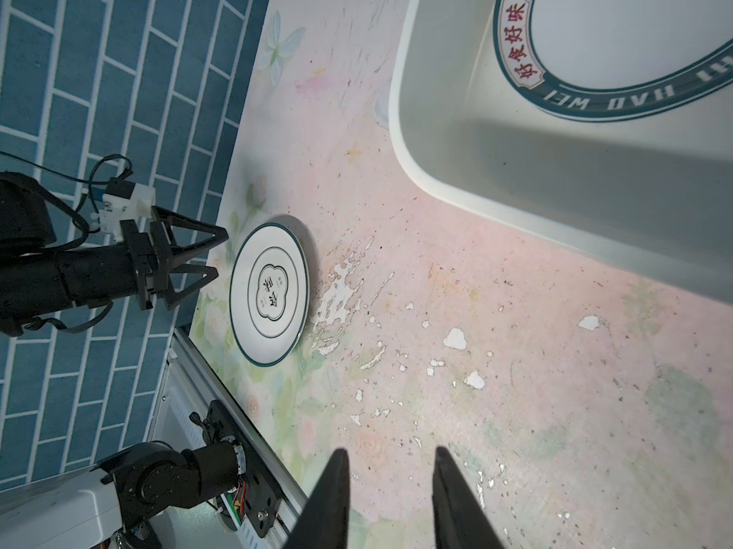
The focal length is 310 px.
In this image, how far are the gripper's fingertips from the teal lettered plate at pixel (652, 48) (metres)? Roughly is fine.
roughly 0.26m
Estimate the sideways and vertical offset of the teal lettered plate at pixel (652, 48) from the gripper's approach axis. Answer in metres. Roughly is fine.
0.16m right, then 0.12m up
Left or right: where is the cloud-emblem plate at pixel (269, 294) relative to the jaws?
left
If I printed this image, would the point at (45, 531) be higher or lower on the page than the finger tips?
lower
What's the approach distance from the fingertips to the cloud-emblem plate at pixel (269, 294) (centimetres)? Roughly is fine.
roughly 31cm
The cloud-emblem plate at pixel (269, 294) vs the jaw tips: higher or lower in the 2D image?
higher
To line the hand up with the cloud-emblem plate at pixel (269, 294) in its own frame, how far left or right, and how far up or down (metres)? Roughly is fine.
0.16m left, then 0.12m down
